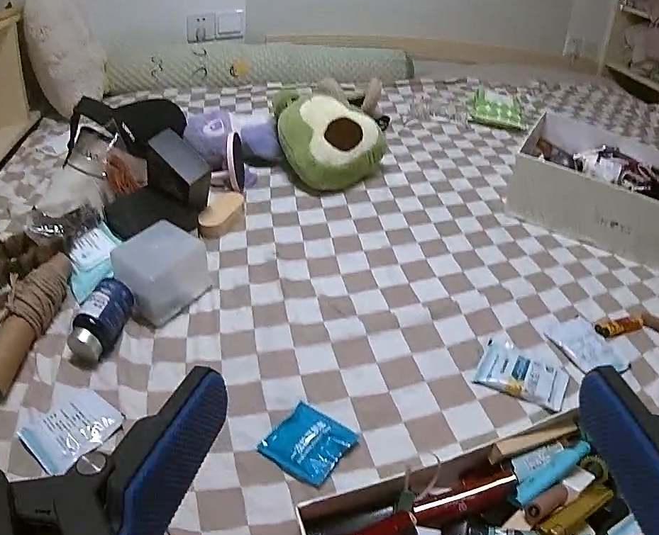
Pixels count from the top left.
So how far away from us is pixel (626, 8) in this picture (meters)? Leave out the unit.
1.189
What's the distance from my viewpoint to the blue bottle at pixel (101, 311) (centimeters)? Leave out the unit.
42.4
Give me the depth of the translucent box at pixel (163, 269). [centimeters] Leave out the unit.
45.9
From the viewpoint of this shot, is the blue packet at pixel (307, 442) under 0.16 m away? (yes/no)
no
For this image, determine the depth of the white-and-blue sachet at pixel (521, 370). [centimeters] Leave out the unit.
41.9
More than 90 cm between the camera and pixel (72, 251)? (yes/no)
no
